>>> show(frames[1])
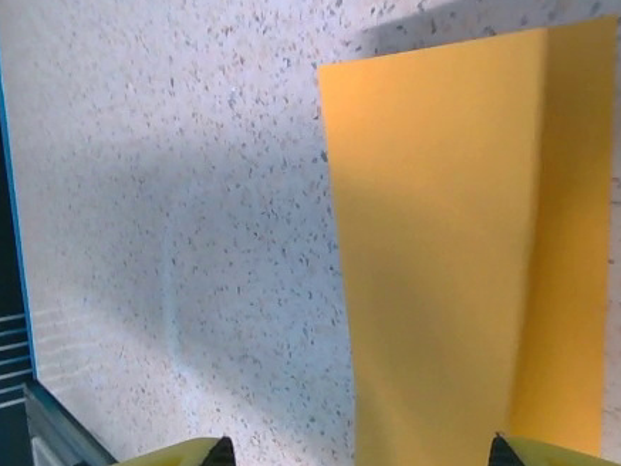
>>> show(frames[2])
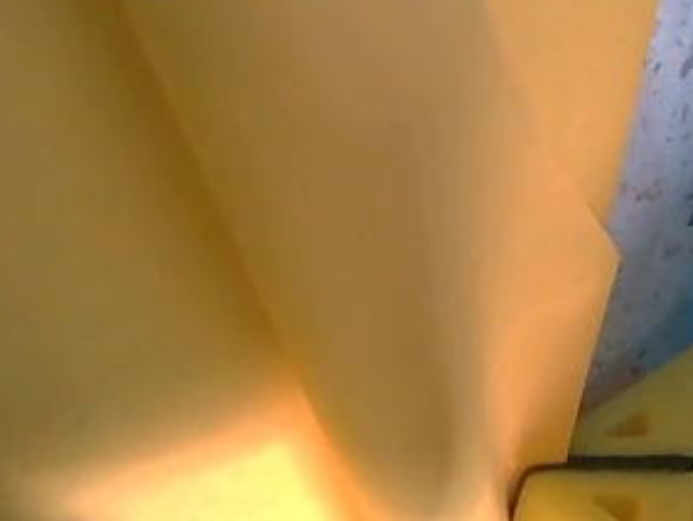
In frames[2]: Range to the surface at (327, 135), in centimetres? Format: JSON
{"value_cm": 7.5}
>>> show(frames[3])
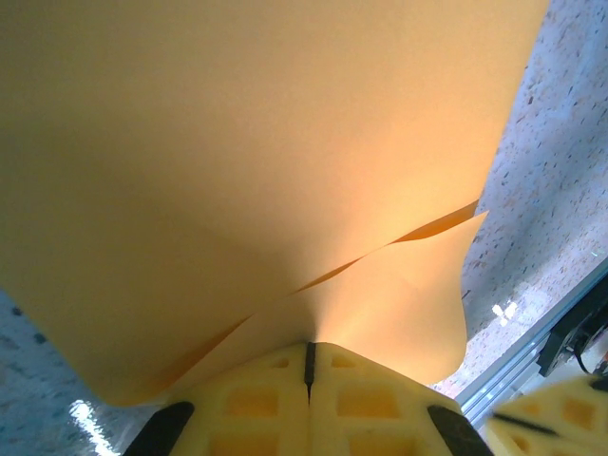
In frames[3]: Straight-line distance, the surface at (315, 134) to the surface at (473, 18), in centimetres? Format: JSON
{"value_cm": 4.0}
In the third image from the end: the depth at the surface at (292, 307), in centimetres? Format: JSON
{"value_cm": 25.6}
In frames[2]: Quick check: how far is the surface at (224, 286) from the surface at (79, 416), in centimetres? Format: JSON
{"value_cm": 1.6}
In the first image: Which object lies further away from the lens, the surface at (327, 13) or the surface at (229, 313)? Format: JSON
{"value": "surface at (229, 313)"}
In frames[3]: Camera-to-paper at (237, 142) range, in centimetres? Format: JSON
{"value_cm": 5.5}
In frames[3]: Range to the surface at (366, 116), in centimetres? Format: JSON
{"value_cm": 6.7}
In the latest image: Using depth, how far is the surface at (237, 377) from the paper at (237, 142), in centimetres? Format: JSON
{"value_cm": 4.4}
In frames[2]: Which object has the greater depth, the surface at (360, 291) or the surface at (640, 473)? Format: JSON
{"value": "surface at (640, 473)"}
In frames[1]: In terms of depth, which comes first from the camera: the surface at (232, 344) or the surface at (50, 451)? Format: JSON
{"value": "surface at (232, 344)"}
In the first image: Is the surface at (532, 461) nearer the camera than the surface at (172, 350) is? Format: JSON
{"value": true}
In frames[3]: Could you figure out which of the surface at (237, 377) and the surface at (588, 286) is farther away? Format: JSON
{"value": "surface at (588, 286)"}
